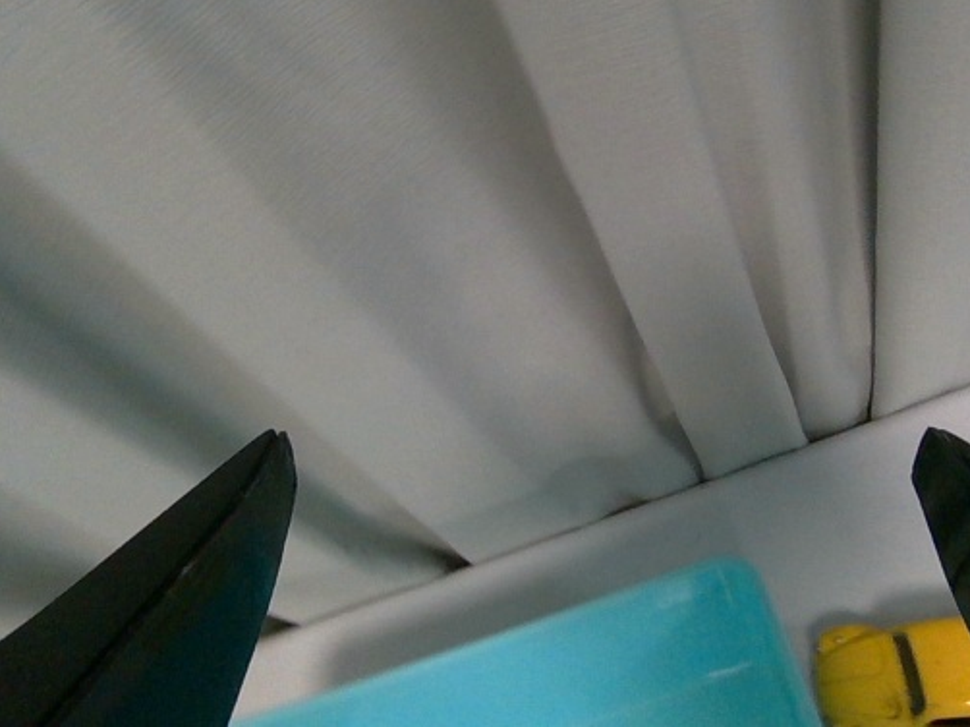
Input: After exchanging the two side halves of this picture, would the left half contain the part of the teal bin at pixel (x=692, y=673)?
Output: Yes
Input: Does the left half of the photo contain more or less of the teal bin at pixel (x=692, y=673) than the right half?
Output: Less
